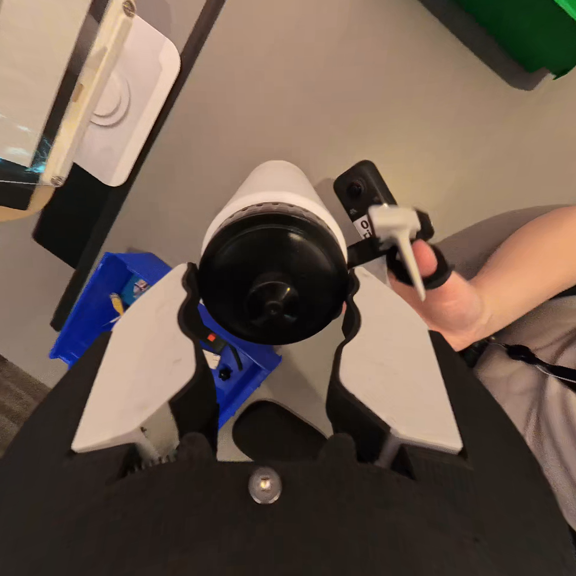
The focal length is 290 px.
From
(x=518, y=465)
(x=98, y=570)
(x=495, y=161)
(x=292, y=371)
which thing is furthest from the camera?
(x=292, y=371)

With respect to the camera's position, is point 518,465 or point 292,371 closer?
point 518,465

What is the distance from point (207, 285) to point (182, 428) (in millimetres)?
66

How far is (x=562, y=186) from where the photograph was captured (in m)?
0.398

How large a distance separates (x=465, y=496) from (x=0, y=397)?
2.333 m

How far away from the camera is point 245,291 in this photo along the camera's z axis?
0.121 metres

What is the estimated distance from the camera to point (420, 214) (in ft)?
0.686

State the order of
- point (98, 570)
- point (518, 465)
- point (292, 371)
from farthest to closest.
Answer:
point (292, 371), point (518, 465), point (98, 570)

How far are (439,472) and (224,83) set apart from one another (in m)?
0.483

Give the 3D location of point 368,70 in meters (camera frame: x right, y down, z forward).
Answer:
(0.104, -0.286, 0.379)

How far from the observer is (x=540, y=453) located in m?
0.462

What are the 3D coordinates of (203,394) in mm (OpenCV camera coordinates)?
(-21, 27, 70)

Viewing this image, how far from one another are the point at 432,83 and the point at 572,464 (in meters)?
0.548

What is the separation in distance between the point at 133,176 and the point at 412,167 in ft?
1.381

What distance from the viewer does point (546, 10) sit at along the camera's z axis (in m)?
0.281

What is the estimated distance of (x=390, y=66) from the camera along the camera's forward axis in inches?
14.81

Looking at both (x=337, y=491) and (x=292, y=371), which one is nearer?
(x=337, y=491)

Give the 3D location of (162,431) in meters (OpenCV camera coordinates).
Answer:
(-0.028, 0.032, 0.062)

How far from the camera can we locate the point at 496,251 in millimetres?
321

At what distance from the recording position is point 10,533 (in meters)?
0.044

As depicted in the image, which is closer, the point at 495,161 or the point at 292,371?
the point at 495,161

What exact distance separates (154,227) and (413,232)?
412 millimetres

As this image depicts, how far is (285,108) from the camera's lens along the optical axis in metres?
0.399
